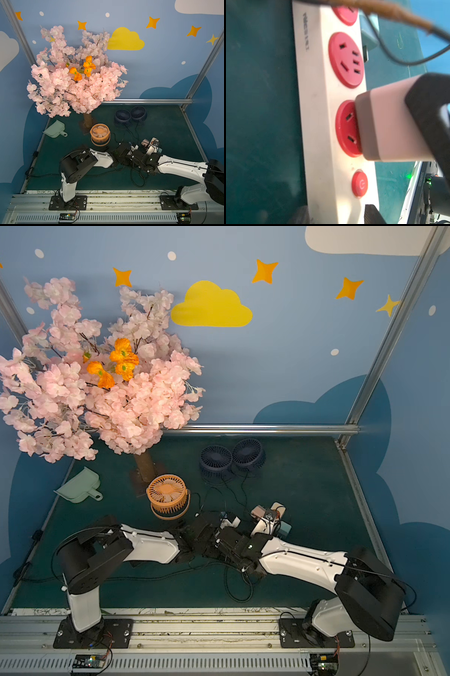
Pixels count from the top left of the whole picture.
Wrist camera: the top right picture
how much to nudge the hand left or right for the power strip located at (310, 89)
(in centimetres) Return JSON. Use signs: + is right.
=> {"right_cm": -1.9}
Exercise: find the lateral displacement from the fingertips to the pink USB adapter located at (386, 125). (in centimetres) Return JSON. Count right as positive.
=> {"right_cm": 2.8}
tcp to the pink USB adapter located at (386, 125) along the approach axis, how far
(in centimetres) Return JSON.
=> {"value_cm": 1.5}
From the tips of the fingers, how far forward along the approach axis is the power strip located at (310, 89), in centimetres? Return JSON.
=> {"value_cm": 4.1}
